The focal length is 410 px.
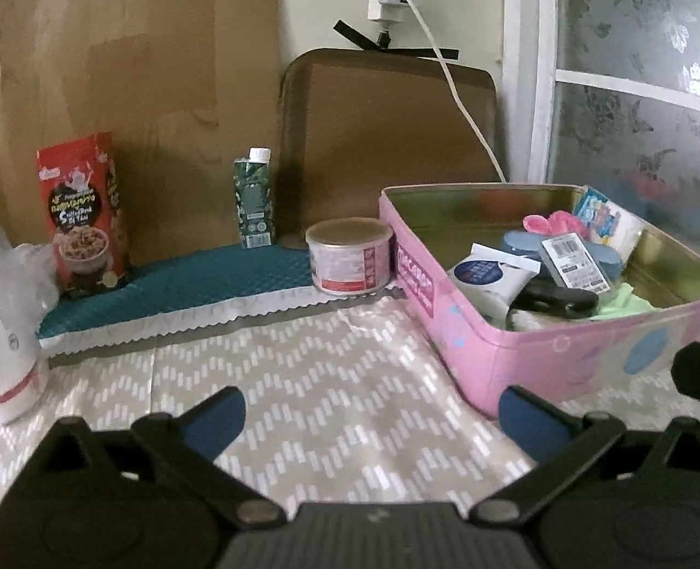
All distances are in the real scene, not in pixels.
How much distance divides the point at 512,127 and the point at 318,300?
1.726ft

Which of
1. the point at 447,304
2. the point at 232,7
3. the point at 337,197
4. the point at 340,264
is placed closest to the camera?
the point at 447,304

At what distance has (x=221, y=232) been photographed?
0.575 m

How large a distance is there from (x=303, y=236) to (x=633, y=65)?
1.870 ft

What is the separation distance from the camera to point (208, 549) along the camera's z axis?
0.159 feet

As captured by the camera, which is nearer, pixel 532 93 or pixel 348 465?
pixel 348 465

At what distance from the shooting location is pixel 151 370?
0.964ft

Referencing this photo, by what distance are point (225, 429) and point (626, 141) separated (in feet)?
2.143

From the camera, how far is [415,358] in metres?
0.290

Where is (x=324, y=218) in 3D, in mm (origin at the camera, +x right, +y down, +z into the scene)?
(-38, -100, 605)

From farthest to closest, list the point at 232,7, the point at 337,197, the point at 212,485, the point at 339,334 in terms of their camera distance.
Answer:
the point at 337,197, the point at 232,7, the point at 339,334, the point at 212,485

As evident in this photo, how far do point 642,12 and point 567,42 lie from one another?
16.8 centimetres

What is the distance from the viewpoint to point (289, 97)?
524 millimetres

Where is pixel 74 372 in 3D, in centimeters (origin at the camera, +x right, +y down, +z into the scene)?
(-24.6, 7.6, 28.8)

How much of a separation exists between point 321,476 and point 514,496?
176mm

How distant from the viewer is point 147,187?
20.05 inches

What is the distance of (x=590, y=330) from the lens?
21.5cm

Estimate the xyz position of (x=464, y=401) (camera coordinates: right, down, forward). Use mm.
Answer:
(75, 78, 253)

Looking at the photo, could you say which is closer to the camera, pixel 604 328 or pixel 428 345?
pixel 604 328

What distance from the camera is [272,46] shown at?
48.2 cm

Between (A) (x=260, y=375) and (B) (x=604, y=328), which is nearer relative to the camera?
(B) (x=604, y=328)

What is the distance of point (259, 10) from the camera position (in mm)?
451

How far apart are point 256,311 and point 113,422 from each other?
0.170 metres
